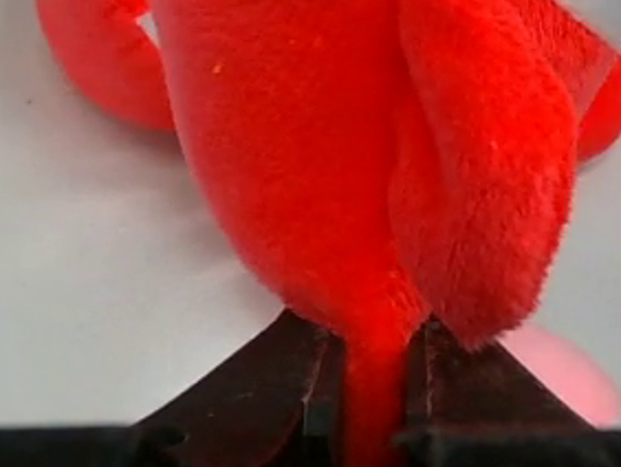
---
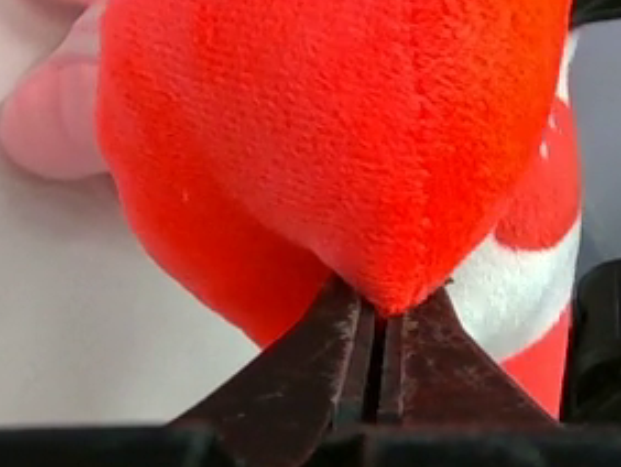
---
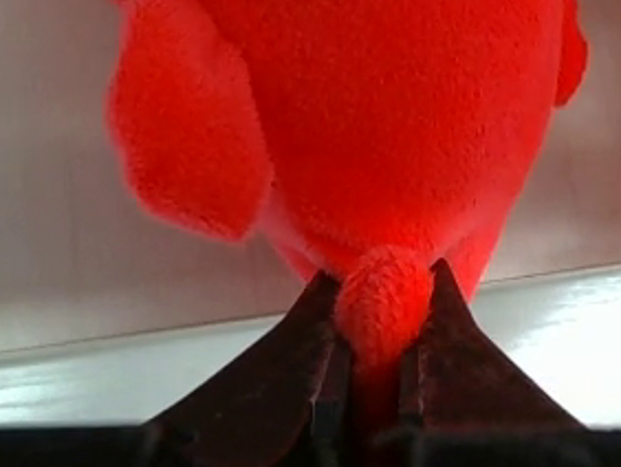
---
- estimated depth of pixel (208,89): 12.3 cm
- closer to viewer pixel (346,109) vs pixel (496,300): Pixel (346,109)
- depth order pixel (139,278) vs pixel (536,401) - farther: Pixel (139,278)
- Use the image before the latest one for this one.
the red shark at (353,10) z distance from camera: 11.2 cm
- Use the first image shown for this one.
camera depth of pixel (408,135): 10.1 cm
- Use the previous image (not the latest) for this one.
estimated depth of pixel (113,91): 13.8 cm
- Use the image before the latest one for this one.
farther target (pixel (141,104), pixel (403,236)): Pixel (141,104)
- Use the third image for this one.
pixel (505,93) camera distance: 13.2 cm
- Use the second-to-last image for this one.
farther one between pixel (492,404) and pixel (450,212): Pixel (450,212)
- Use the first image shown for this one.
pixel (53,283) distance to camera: 35.8 cm
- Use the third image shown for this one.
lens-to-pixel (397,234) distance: 12.8 cm
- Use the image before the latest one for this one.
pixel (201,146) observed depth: 12.9 cm
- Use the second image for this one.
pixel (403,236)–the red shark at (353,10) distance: 3.0 cm
